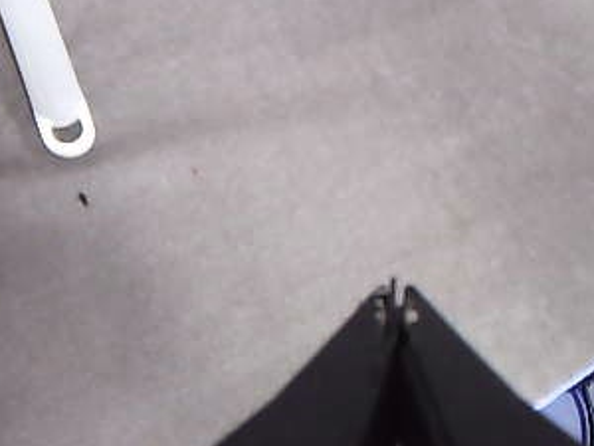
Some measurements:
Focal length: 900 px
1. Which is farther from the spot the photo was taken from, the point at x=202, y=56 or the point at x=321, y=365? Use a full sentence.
Depth comparison of the point at x=202, y=56 and the point at x=321, y=365: the farther is the point at x=202, y=56.
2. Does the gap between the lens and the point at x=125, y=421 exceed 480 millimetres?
No
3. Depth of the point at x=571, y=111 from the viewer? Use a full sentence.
From where the picture was taken, the point at x=571, y=111 is about 422 millimetres away.
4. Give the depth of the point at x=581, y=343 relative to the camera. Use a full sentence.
The camera sees the point at x=581, y=343 at a depth of 379 millimetres.
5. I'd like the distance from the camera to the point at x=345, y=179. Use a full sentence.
The point at x=345, y=179 sits 379 millimetres from the camera.
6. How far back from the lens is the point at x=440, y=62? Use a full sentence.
From the viewpoint of this photo, the point at x=440, y=62 is 413 millimetres away.
